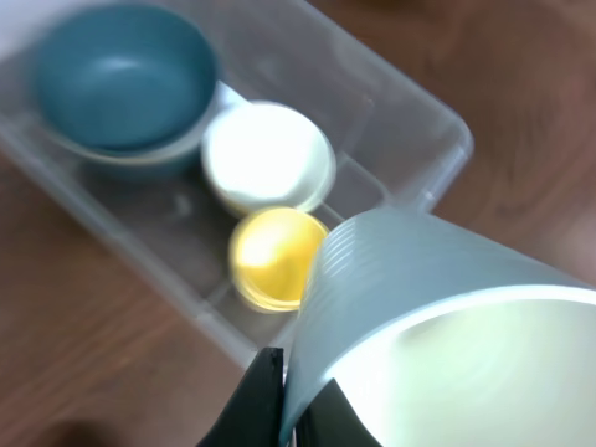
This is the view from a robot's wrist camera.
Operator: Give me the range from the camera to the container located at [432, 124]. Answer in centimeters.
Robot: 41.3 cm
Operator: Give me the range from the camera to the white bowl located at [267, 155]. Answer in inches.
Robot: 16.6 in
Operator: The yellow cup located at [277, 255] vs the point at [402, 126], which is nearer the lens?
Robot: the yellow cup located at [277, 255]
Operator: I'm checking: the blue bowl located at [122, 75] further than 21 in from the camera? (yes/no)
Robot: no
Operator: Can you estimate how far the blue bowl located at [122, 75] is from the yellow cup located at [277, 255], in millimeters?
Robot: 255 mm
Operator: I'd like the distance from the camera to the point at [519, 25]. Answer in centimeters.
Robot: 66.6 cm
